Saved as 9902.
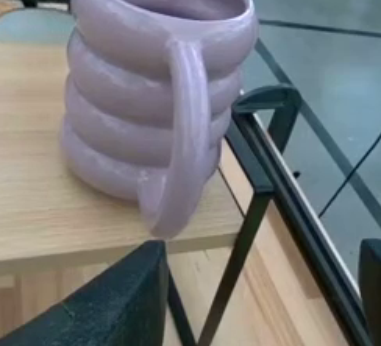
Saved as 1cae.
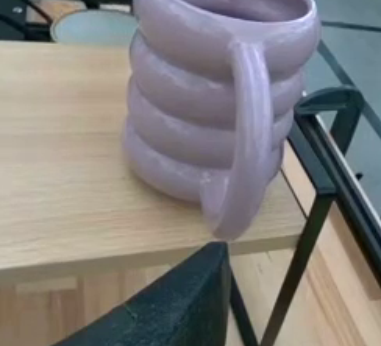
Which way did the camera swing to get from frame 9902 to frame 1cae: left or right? left
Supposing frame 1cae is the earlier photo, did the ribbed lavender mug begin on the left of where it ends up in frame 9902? no
